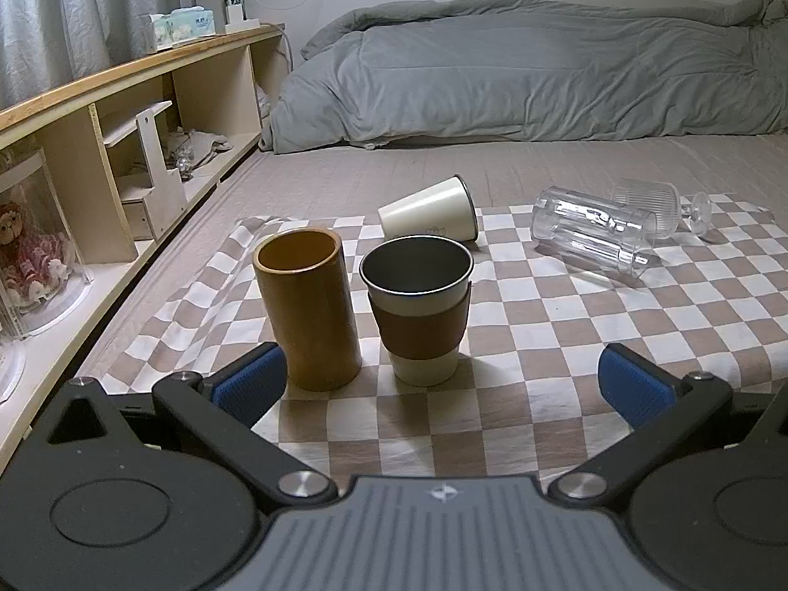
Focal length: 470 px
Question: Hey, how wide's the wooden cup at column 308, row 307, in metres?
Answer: 0.067

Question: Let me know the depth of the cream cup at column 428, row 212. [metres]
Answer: 0.550

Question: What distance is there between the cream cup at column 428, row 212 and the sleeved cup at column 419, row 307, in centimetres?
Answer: 22.8

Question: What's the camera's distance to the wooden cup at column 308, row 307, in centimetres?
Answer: 34.2

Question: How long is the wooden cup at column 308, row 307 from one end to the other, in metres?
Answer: 0.139

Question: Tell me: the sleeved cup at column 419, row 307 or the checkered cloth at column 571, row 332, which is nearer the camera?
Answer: sleeved cup

